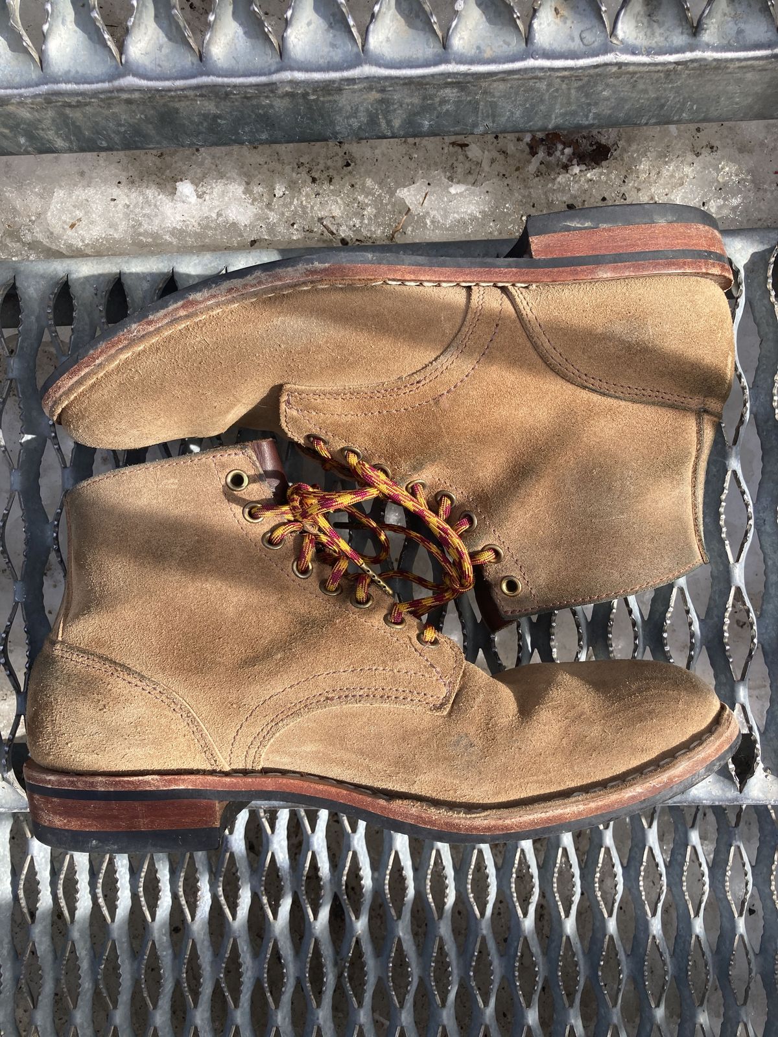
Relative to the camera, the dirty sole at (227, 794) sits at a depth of 41 cm.
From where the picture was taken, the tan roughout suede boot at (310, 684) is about 41 cm away.
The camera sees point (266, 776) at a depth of 42 cm.
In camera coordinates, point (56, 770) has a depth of 40 cm.
